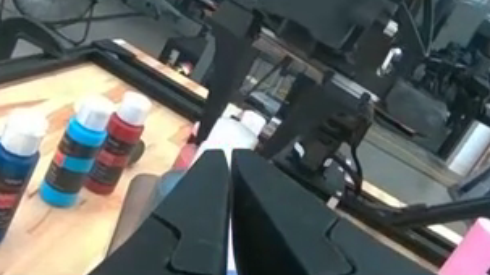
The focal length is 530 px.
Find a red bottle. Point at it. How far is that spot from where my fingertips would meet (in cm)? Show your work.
Where the fingertips would meet: at (238, 166), depth ~ 11.0 cm
Red bottle: at (130, 117), depth ~ 48.2 cm
Forward = object depth - fingertip depth = 48.2 - 11.0 = 37.2 cm
Right of the fingertips ~ -6.5 cm
Down from the fingertips ~ 2.0 cm
Distance = sqrt(forward**2 + right**2 + down**2) = sqrt(37.2**2 + (-6.5)**2 + 2.0**2) = 37.8 cm
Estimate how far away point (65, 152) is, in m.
0.44
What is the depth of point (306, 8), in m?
0.26
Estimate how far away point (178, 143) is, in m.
0.70
